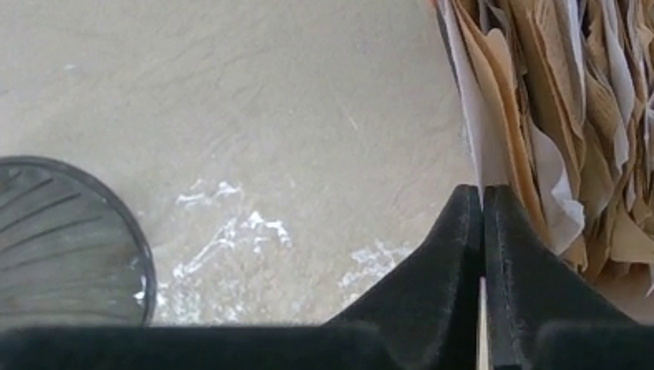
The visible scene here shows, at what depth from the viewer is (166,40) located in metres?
0.322

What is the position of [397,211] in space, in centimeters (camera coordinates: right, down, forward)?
(3.1, 1.1, 31.3)

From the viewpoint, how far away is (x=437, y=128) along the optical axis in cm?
30.1

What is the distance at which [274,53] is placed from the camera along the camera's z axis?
312mm

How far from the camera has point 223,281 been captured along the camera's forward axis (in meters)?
0.339

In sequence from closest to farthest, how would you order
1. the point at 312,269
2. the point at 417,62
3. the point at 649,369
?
the point at 649,369, the point at 417,62, the point at 312,269

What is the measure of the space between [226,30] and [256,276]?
10.7 centimetres

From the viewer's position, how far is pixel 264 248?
13.03 inches

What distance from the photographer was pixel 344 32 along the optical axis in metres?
0.303

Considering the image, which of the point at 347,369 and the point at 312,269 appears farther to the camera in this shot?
the point at 312,269

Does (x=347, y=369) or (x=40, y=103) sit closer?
(x=347, y=369)

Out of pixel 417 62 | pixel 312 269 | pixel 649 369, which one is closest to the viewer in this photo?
pixel 649 369

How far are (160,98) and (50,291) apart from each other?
0.328ft

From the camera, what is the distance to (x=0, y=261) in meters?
0.358

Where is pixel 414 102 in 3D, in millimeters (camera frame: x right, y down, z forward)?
(37, -35, 301)

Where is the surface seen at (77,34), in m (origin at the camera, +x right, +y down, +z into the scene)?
(-0.103, -0.065, 0.331)

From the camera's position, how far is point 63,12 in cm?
33.1

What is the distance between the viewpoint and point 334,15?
0.992ft

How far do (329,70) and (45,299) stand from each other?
0.164 meters

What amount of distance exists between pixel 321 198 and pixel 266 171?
2.6cm

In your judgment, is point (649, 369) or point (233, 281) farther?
point (233, 281)

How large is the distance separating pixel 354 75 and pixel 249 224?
80mm

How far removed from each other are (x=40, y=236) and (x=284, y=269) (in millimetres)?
108
